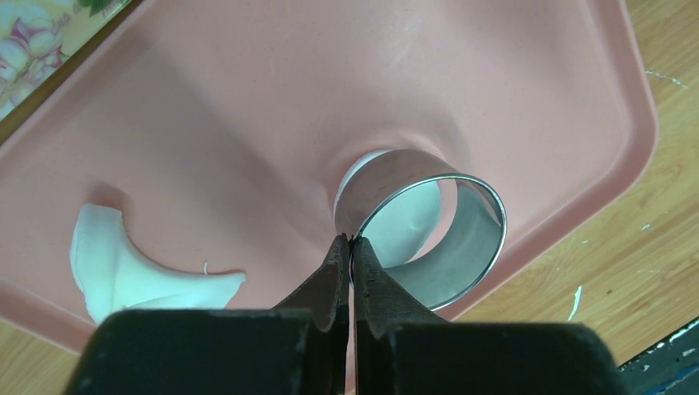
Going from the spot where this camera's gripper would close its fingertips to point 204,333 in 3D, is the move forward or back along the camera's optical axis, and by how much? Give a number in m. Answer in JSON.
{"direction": "back", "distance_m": 0.116}

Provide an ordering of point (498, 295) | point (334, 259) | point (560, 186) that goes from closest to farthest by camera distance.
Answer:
point (334, 259) < point (560, 186) < point (498, 295)

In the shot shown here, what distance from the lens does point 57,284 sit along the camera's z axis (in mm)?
172

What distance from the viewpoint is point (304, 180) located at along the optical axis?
0.575ft

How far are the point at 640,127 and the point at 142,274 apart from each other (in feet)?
0.92

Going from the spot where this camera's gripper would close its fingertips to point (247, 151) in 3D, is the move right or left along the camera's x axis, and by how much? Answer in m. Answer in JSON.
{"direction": "left", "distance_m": 0.048}

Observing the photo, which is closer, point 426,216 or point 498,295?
point 426,216

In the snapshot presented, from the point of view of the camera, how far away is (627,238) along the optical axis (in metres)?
0.24

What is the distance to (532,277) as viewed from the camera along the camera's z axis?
24.1cm

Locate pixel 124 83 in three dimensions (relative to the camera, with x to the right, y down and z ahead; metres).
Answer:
(-0.092, -0.047, 0.141)

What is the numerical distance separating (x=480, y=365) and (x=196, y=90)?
0.500ft

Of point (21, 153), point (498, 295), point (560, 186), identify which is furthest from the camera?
point (498, 295)

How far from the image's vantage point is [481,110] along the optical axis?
178mm

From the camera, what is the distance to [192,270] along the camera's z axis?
184mm

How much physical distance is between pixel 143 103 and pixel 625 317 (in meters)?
0.36

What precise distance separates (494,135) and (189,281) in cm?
17.5

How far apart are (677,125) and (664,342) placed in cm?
21.5

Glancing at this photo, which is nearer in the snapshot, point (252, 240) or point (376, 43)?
point (376, 43)

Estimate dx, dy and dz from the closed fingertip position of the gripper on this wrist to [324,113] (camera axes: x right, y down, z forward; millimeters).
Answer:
(-13, -57, 13)

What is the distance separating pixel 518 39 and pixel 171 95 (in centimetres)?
15.7

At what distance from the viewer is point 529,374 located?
0.03m

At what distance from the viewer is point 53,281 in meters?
0.17

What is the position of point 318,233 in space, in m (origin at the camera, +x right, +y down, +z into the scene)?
(-0.020, 0.017, 0.190)

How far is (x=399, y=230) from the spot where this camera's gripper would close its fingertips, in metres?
0.04

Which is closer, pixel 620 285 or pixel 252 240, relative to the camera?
pixel 252 240

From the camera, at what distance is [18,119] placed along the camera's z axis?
0.14 m

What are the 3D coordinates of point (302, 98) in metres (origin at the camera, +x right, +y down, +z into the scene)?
(-0.024, -0.046, 0.158)
